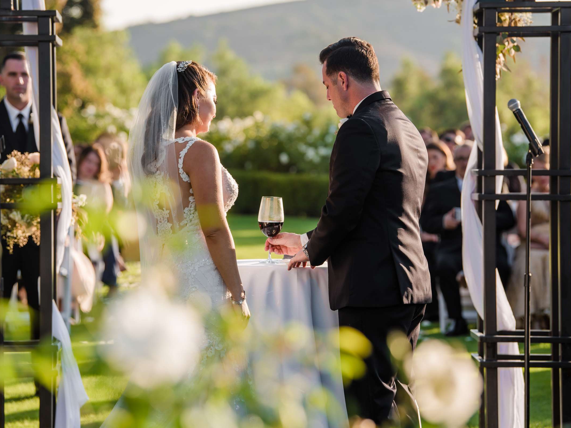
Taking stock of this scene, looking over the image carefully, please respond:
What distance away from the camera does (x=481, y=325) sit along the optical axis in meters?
7.54

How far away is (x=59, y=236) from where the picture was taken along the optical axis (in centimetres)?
760

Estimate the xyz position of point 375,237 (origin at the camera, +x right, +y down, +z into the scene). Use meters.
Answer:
(0.43, 0.11, 5.99)

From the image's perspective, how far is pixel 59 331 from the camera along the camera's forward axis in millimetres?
6983

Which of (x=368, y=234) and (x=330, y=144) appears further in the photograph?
(x=330, y=144)

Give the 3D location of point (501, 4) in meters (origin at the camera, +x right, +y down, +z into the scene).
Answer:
(1.15, -1.11, 6.77)

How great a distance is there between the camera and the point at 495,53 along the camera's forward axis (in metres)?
6.82

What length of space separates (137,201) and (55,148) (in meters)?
4.93

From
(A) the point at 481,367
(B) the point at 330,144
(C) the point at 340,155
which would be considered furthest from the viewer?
(B) the point at 330,144

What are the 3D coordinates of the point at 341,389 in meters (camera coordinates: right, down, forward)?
(0.31, 0.97, 7.02)

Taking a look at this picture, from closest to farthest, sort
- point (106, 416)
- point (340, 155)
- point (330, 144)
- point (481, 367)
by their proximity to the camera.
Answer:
point (106, 416) < point (340, 155) < point (481, 367) < point (330, 144)

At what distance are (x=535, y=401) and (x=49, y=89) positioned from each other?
515 centimetres

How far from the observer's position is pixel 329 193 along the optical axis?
5.90m

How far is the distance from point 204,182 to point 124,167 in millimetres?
10731

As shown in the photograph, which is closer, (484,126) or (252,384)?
(252,384)

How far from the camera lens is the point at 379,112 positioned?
599 cm

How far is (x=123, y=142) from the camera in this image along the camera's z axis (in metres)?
17.5

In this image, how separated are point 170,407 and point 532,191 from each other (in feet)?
43.7

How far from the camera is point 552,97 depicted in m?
6.86

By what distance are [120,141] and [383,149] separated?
11.9 metres

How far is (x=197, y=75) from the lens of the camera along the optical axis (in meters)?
6.55

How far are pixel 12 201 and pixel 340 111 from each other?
3042 millimetres

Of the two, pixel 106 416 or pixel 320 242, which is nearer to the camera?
pixel 106 416
